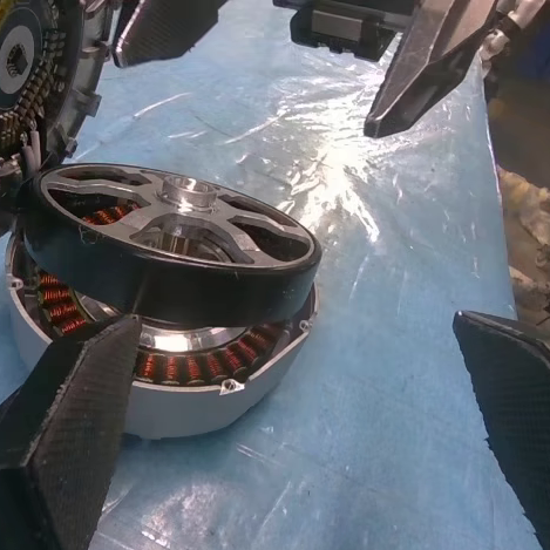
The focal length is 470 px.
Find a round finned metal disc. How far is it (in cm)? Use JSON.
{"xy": [163, 278], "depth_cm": 9.8}
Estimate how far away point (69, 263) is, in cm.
10.2
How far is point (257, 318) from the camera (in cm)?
11.3
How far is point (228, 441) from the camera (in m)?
0.132
